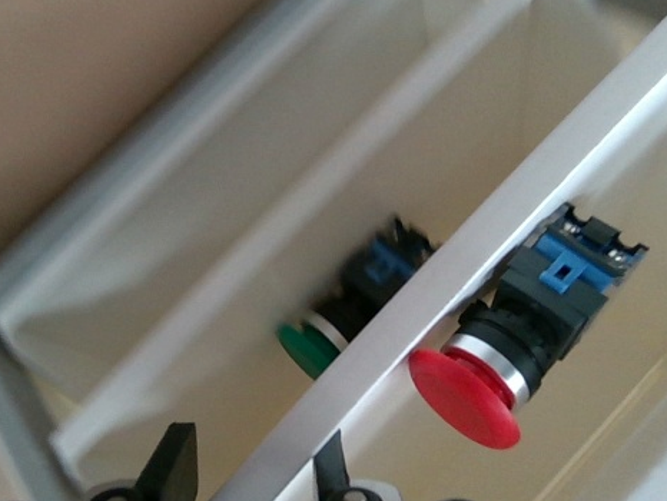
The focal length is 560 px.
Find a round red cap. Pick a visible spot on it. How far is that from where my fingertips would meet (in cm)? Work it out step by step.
Where the fingertips would meet: at (253, 455), depth ≈ 16.4 cm
Round red cap: at (457, 382), depth ≈ 15.0 cm
Ahead = object depth − fingertip depth = 15.0 − 16.4 = -1.4 cm
Right of the fingertips ≈ 5.6 cm
Down from the fingertips ≈ -2.5 cm
Total distance = √(ahead² + right² + down²) = √((-1.4)² + 5.6² + (-2.5)²) = 6.3 cm
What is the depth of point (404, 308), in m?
0.148
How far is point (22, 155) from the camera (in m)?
0.213
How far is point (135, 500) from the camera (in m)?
0.117
